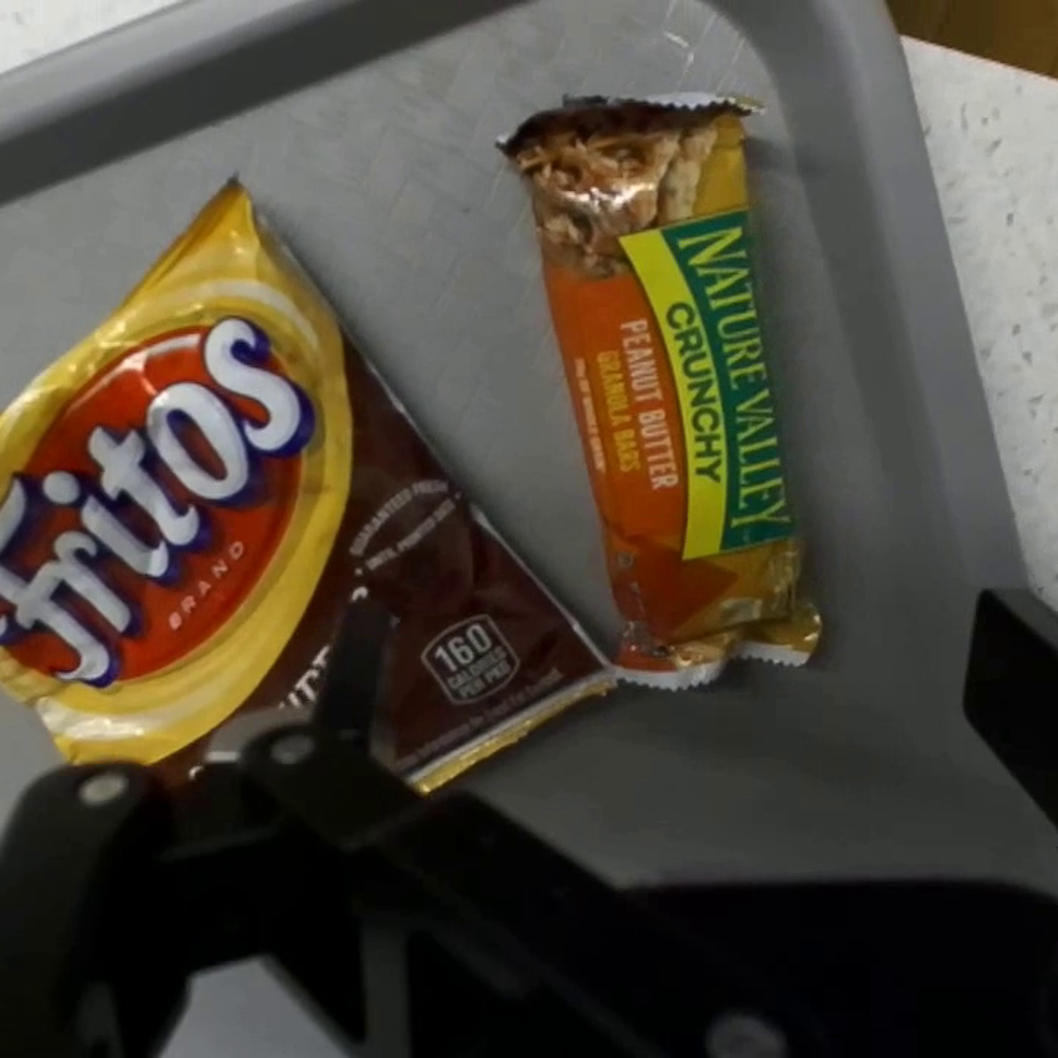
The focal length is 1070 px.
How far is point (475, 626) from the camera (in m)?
0.23
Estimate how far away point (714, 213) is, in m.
0.20
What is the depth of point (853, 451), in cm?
24.1
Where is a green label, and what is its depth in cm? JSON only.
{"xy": [688, 254], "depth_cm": 20.6}
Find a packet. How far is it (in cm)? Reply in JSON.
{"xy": [134, 538], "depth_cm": 22.3}
